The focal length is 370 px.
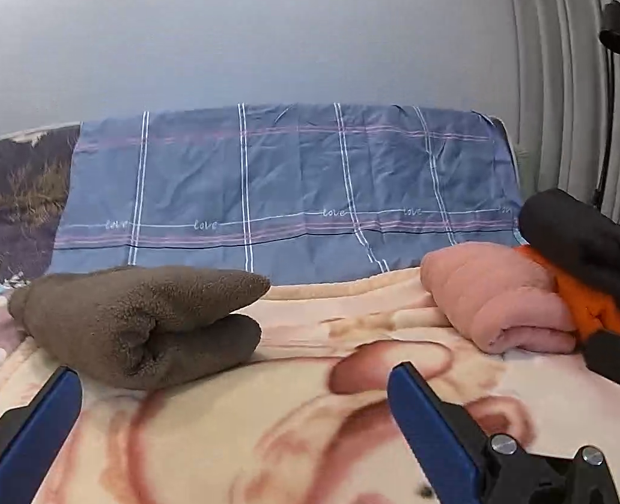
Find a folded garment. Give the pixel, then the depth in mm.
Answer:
[146, 325], 357 mm

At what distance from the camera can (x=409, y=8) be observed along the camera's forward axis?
1.177m

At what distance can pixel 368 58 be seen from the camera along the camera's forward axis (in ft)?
3.953

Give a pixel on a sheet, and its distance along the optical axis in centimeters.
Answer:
(291, 184), 105.1 centimeters

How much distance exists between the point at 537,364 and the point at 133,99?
133.0 cm

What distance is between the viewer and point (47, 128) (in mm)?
971

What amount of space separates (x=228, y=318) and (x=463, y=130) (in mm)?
1088

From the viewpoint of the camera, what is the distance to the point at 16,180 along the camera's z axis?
0.919 meters

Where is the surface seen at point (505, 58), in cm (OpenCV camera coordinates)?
(90.5, -83.5, 130.2)

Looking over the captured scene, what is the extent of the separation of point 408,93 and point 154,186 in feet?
3.142

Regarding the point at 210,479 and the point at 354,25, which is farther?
the point at 354,25

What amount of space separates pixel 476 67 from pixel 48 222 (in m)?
1.678

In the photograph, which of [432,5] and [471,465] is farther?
[432,5]

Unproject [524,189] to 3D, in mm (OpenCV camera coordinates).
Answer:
(810, -231, 1194)

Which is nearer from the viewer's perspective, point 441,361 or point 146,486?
point 146,486

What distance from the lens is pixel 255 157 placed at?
1.052 meters

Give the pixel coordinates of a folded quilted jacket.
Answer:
[500, 302]

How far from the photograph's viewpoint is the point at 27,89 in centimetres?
100.7

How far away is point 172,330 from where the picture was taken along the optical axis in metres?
0.396

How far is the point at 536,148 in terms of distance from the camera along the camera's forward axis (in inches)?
54.60
